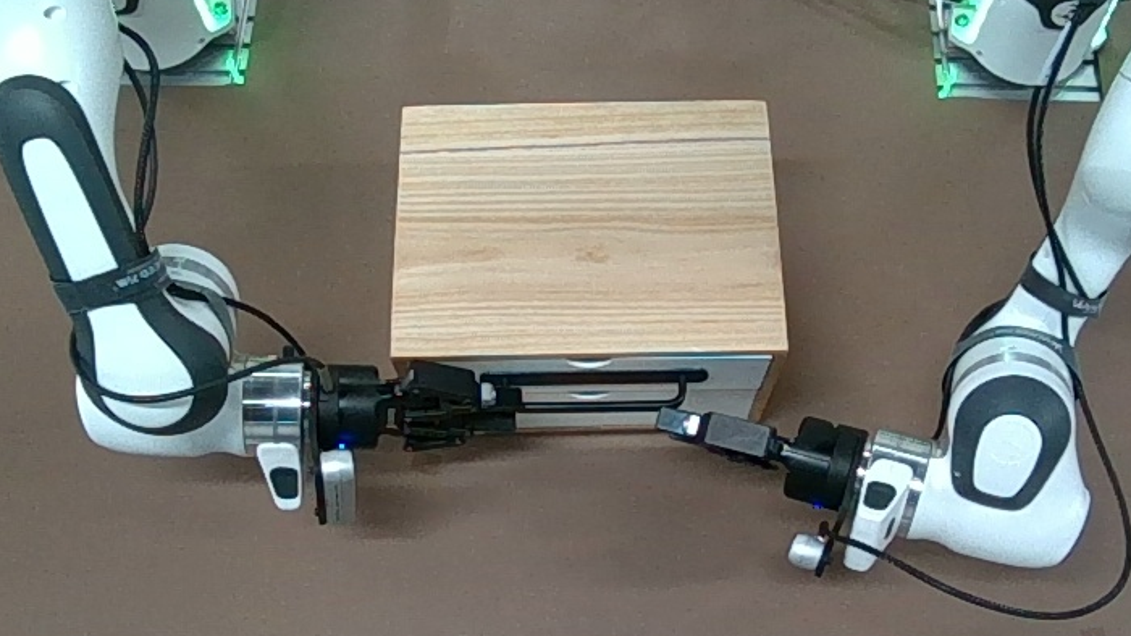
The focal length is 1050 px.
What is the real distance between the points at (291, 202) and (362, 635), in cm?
50.9
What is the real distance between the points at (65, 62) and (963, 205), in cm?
93.3
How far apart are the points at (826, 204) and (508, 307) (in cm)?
46.9
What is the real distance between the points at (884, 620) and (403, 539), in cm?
49.5
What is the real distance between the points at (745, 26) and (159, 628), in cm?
95.6
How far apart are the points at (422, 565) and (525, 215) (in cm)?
36.9
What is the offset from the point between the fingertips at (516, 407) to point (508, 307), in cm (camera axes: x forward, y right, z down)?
-3.1, -0.5, -8.8
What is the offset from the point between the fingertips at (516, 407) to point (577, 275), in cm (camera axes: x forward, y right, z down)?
-2.4, 5.6, -11.7
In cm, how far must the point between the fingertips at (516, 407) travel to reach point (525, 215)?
17.5
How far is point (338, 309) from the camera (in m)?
1.17
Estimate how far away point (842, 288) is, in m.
1.18
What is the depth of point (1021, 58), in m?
1.23
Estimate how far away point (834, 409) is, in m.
1.13
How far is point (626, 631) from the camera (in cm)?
105.2
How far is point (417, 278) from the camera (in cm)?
94.0
